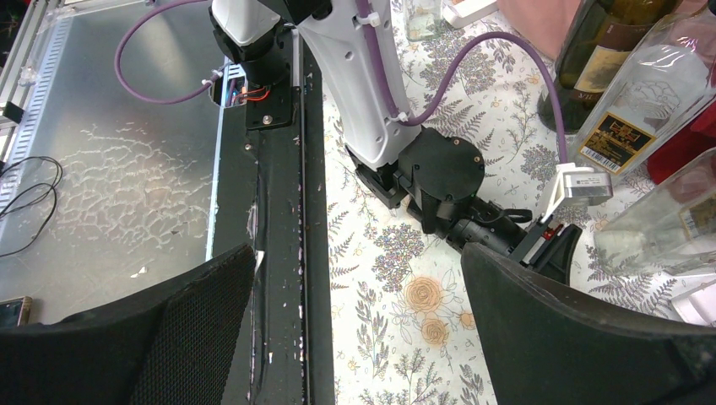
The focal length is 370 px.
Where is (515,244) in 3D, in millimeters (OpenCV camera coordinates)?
(139, 34, 329)

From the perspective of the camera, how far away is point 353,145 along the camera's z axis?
34.6cm

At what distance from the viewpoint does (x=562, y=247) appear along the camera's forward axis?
12.35 inches

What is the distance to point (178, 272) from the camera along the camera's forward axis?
473 mm

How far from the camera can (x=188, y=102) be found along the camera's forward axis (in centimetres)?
58.7

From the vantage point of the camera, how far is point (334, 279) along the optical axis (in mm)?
441

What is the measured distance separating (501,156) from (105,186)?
57.2 centimetres

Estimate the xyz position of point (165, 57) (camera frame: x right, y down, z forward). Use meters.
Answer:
(-0.344, -0.262, 0.637)

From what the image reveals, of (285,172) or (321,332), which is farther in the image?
(285,172)

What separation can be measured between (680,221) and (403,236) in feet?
0.857

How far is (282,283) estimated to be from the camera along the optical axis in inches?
17.61

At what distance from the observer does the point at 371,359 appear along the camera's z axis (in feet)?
1.312

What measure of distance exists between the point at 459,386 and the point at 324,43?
348 millimetres

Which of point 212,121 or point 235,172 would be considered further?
point 212,121

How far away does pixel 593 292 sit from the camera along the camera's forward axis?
1.283 ft

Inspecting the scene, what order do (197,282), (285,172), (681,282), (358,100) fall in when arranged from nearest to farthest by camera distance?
(197,282)
(358,100)
(681,282)
(285,172)

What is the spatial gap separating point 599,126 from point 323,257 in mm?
323

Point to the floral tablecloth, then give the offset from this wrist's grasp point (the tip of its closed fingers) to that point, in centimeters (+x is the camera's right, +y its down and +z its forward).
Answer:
(421,337), offset (6.7, 12.5, 25.1)
